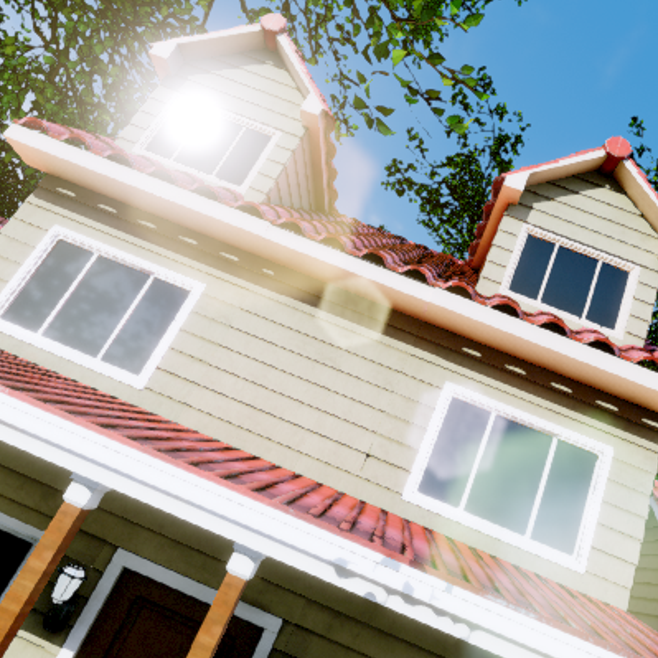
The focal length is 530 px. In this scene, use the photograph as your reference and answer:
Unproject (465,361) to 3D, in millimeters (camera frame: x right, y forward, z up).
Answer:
(1597, 5917, -384)

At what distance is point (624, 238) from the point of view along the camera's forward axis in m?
6.49

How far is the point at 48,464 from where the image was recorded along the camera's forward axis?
5690 mm

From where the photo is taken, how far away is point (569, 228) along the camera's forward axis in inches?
259

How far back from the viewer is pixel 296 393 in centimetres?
586

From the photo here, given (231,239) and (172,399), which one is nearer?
(172,399)

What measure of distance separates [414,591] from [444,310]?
3238 millimetres

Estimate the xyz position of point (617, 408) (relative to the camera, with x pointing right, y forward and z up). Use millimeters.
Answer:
(3296, 5590, -899)

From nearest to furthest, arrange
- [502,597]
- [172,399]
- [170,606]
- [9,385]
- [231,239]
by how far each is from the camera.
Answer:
1. [502,597]
2. [9,385]
3. [170,606]
4. [172,399]
5. [231,239]

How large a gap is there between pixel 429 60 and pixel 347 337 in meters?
4.58

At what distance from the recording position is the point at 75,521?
3678 mm

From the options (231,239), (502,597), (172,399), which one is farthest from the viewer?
(231,239)

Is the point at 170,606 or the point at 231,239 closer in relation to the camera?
the point at 170,606

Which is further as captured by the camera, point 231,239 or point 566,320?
point 231,239

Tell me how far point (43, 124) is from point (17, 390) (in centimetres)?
402

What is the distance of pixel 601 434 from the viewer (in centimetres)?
549

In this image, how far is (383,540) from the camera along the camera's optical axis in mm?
3677

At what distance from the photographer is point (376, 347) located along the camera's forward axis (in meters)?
6.05

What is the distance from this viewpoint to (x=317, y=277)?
6413 mm

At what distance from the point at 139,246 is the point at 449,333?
151 inches

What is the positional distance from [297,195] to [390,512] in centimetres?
476

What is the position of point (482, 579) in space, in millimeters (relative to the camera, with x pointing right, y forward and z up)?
(1116, 3602, -1818)

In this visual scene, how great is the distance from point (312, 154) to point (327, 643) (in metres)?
6.23
